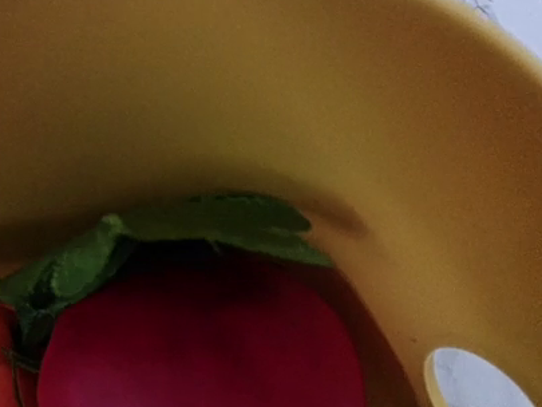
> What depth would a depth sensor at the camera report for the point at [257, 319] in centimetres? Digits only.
8
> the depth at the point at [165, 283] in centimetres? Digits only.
8
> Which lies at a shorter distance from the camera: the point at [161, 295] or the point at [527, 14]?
point at [161, 295]
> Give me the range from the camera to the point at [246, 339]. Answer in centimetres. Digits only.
8
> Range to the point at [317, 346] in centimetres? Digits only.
8
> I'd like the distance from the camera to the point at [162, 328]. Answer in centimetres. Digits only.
7
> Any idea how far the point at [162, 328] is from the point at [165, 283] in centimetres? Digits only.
1
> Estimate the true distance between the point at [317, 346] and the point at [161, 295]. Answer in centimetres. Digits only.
3
